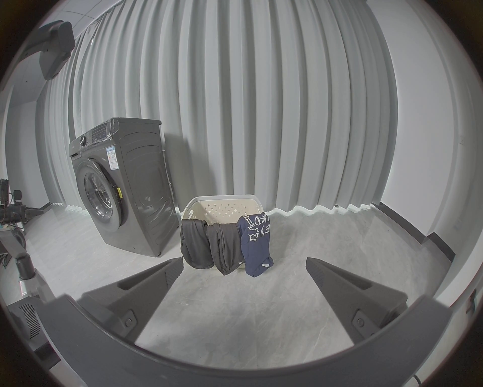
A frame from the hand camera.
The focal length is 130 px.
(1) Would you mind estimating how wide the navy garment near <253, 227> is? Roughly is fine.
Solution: roughly 125 mm
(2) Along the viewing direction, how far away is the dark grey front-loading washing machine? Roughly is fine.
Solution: It's about 477 mm away.
